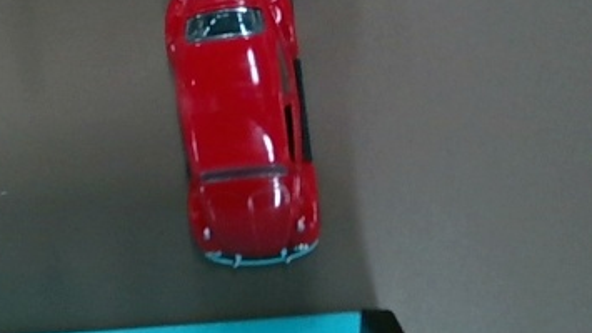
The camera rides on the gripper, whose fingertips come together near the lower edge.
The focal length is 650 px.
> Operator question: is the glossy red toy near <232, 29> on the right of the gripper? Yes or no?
Yes
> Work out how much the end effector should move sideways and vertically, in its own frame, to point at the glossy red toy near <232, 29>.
Right by 15 millimetres, then up by 74 millimetres
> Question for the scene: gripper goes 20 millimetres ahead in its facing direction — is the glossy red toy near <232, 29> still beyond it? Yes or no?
Yes
